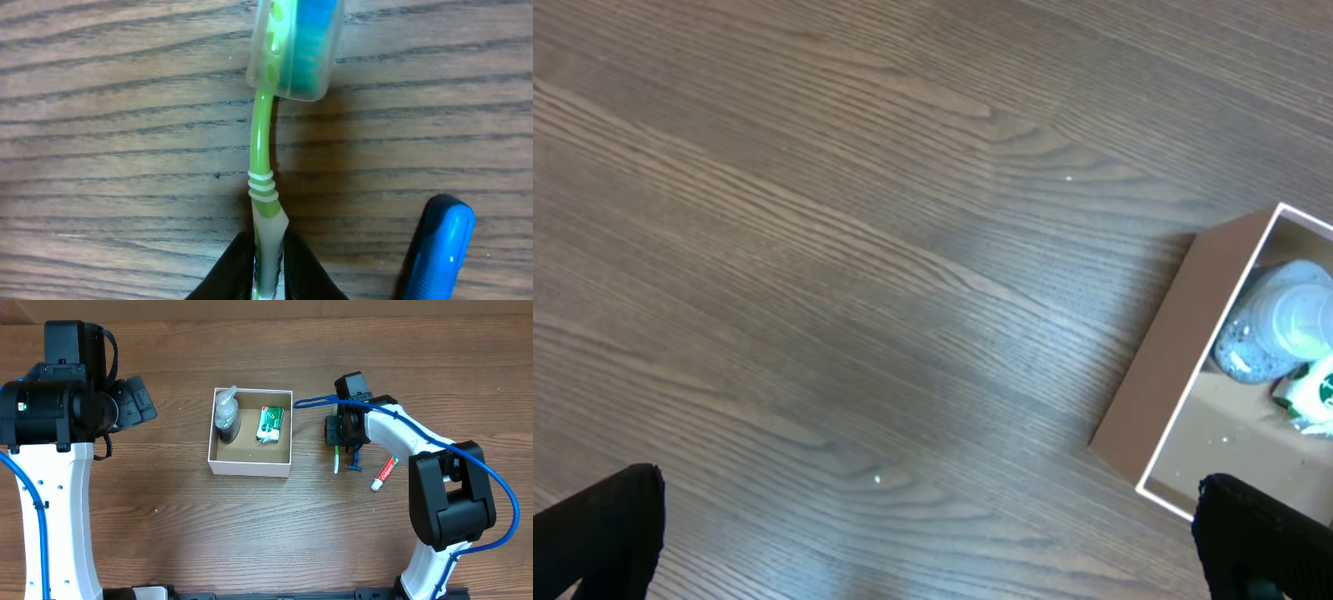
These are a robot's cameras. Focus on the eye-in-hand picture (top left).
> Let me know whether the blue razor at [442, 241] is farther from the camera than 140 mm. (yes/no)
no
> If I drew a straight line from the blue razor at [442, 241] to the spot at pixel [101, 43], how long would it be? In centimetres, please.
12.8 cm
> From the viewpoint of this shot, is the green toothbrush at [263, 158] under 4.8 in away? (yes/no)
yes
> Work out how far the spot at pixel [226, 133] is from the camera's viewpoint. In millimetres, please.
93 mm
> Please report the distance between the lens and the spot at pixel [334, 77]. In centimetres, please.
8.6 cm
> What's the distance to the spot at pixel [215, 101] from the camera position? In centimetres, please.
9.1 cm
